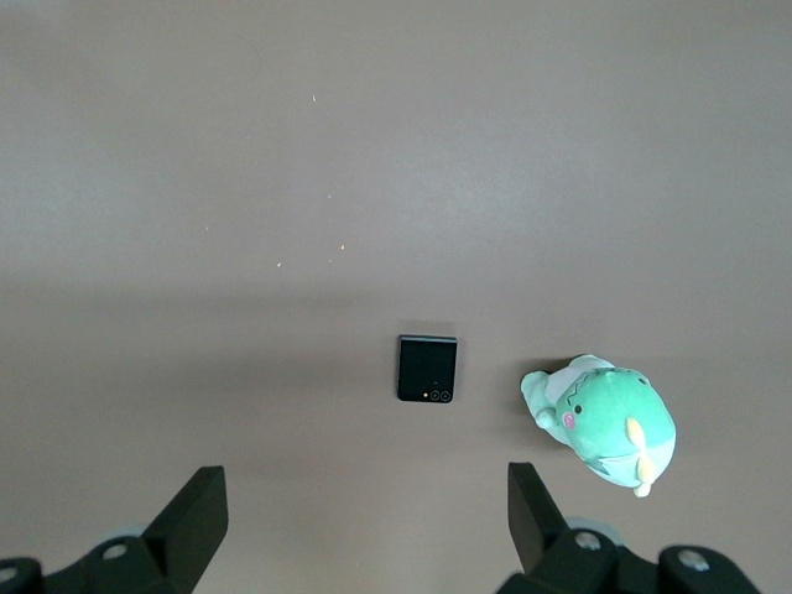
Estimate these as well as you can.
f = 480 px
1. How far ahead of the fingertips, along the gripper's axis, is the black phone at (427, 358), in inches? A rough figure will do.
17 in.
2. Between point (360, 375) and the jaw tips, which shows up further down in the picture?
The jaw tips.
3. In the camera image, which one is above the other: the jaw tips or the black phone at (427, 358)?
The black phone at (427, 358).
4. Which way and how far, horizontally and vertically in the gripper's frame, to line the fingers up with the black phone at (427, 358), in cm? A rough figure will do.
Right: 5 cm, down: 6 cm.
